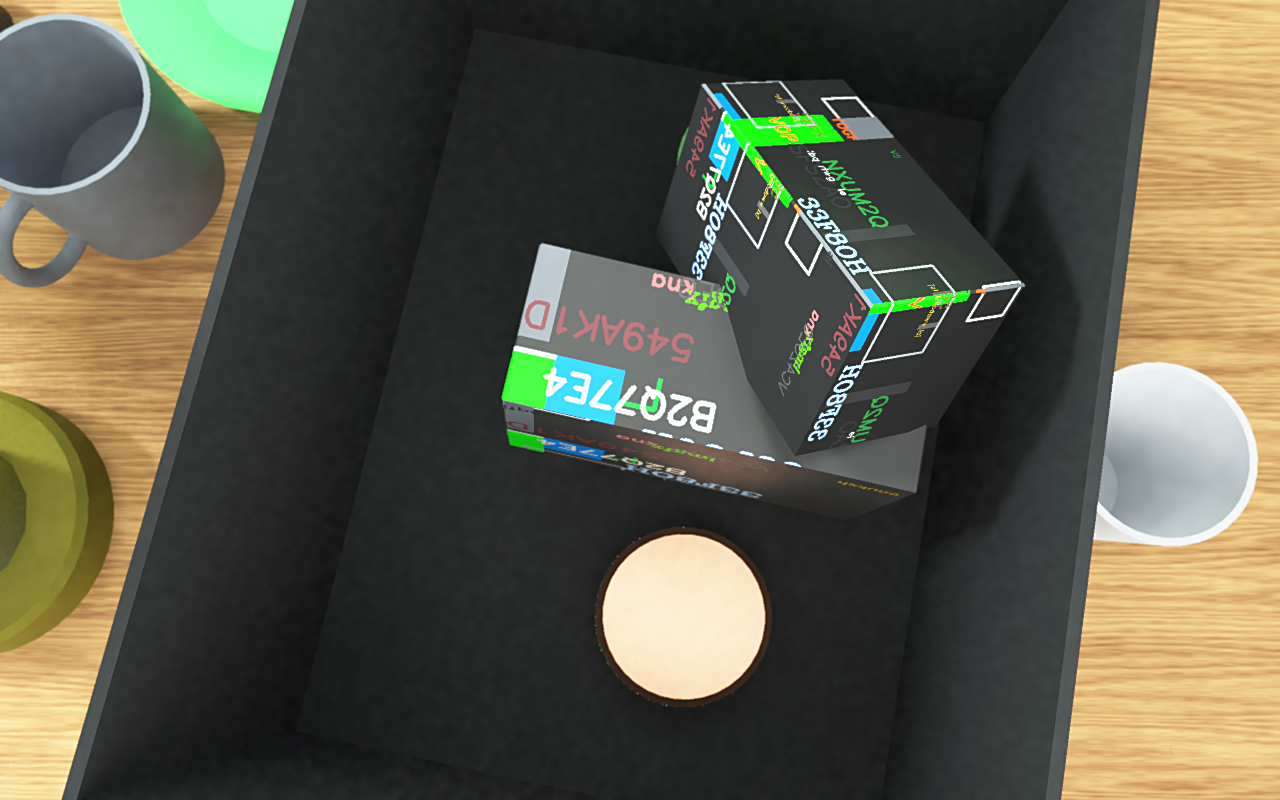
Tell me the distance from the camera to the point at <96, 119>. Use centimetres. Looks like 61.5 centimeters.
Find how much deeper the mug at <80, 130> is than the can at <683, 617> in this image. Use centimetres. Close to 8.4 centimeters.
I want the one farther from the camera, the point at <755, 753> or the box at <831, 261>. My answer is the point at <755, 753>.
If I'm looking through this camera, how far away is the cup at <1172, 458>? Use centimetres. Maybe 52.4 centimeters.
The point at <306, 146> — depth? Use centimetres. Its depth is about 41.9 centimeters.
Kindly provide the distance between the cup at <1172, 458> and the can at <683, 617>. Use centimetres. ~24.3 centimeters
